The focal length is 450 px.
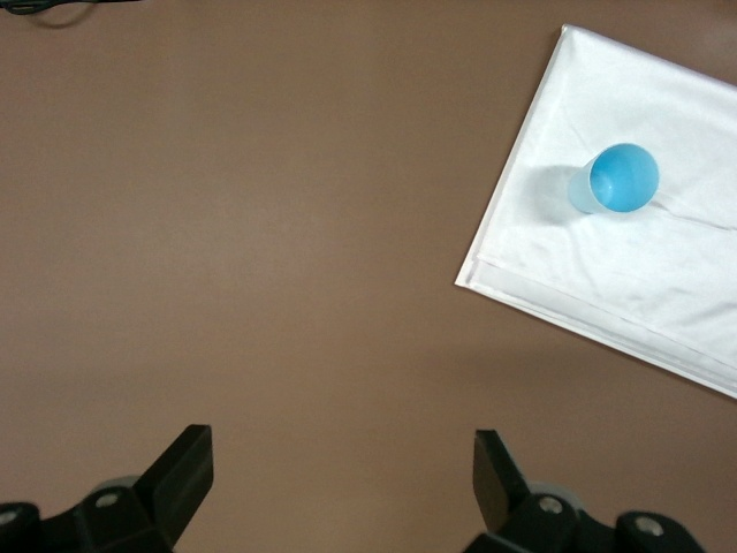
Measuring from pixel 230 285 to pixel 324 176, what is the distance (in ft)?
0.615

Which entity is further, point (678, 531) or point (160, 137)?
point (160, 137)

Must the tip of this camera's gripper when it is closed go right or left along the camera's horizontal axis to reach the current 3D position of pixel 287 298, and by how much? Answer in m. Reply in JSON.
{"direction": "left", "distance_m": 0.101}

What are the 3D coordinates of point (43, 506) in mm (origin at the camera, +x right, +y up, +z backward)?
(-454, -310, -611)

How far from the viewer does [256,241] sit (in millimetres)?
584

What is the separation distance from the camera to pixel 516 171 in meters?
0.564

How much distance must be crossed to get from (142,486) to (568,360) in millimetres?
554

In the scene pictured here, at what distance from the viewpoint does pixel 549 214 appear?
56.5cm

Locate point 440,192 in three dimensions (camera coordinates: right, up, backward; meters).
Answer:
(0.087, 0.113, -0.571)

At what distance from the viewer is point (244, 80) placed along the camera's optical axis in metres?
0.577

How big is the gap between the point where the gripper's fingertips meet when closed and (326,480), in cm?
47.7

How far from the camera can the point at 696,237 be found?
55.9cm

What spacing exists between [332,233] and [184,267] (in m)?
0.202

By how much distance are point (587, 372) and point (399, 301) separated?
26.0 centimetres

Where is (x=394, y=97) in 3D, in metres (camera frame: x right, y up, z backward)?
(0.029, 0.235, -0.569)

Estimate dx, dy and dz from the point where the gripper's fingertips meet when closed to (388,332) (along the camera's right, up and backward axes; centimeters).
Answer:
(3.2, -0.4, -41.7)

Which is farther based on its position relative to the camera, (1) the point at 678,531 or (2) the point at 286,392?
(2) the point at 286,392

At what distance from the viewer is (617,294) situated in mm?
564

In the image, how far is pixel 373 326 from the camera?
582mm

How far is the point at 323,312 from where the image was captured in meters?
0.584

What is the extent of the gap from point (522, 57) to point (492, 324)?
1.117 ft

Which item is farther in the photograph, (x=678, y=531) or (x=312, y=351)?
(x=312, y=351)

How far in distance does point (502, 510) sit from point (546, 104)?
556 mm

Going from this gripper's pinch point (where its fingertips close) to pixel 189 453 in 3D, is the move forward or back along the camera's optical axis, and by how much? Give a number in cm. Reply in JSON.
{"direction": "back", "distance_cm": 3.3}

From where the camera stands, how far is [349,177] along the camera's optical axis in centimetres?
57.6
